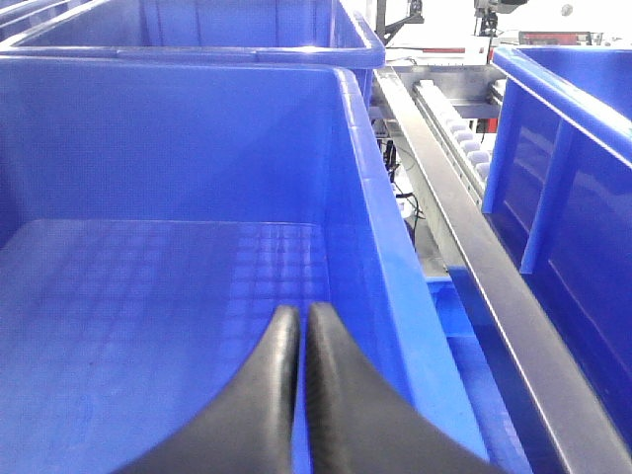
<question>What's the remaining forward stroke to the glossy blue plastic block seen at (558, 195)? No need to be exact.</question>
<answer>Moving straight along its axis, the tool tip reaches the level of the glossy blue plastic block seen at (558, 195) after 25 cm.</answer>
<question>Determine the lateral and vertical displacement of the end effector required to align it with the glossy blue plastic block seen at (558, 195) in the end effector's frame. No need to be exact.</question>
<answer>The in-plane displacement from the gripper axis to the glossy blue plastic block seen at (558, 195) amounts to 20 cm right and 5 cm down.</answer>
